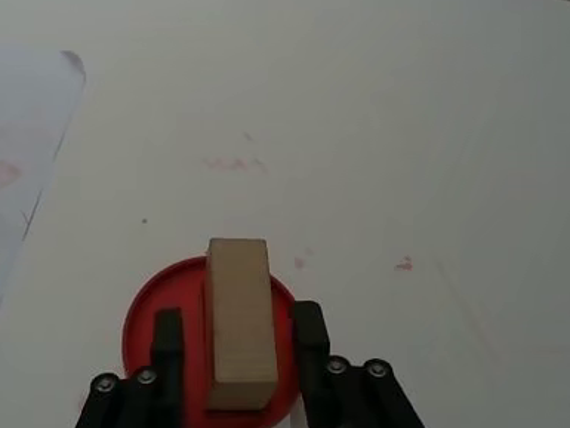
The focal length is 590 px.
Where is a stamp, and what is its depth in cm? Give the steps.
Position in the image: (239, 320)
Opposite edges: (212, 324), (273, 323)
Size in pixels = sqrt((273 - 212)^2 + (324 - 323)^2) = 61 px
Real size: about 1.7 cm
Distance from the camera = focal length * real size / size in pixels = 590 * 1.7 / 61 = 16.4 cm
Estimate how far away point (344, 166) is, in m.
0.258
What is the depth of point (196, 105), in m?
0.272
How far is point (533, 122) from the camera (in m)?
0.280
